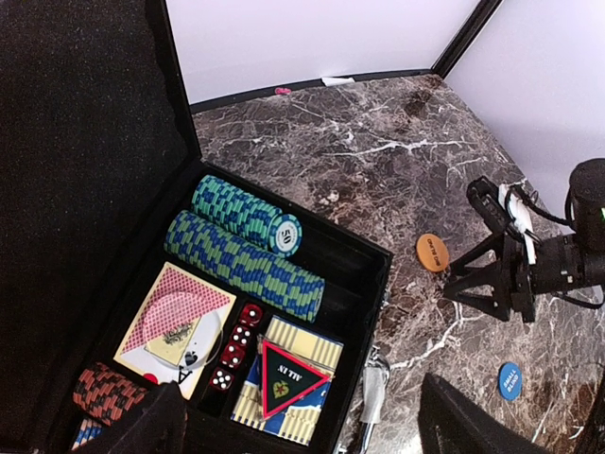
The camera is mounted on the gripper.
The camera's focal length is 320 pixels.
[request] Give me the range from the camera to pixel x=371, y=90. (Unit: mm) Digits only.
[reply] 492
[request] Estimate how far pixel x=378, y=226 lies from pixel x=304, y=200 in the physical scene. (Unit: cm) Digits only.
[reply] 9.0
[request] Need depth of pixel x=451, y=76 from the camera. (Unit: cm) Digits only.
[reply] 66.0
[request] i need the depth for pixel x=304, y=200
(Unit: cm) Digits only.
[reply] 34.9
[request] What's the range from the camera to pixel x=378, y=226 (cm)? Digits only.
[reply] 36.2
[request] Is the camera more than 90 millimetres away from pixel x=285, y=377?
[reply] Yes.
